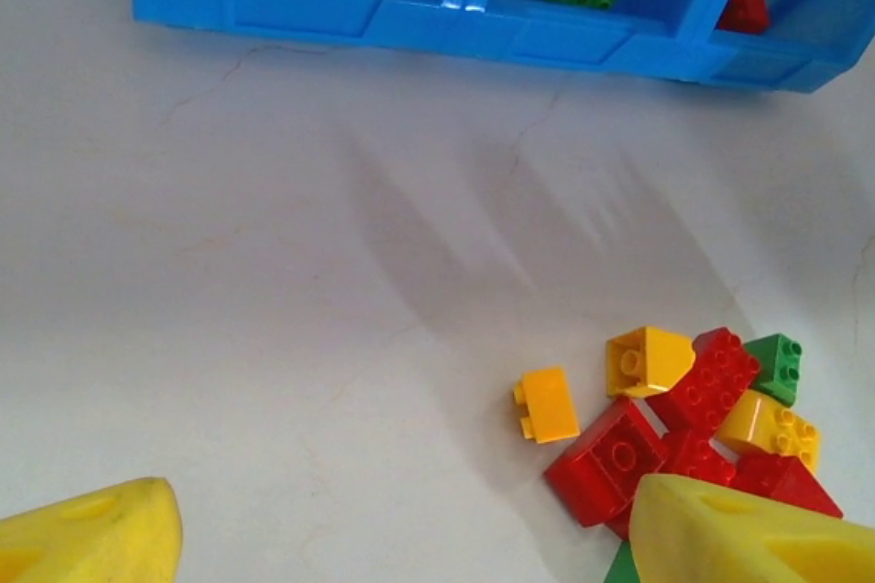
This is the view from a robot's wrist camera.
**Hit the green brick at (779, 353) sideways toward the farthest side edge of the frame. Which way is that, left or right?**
left

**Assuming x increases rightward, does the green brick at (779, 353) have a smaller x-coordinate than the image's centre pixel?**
no

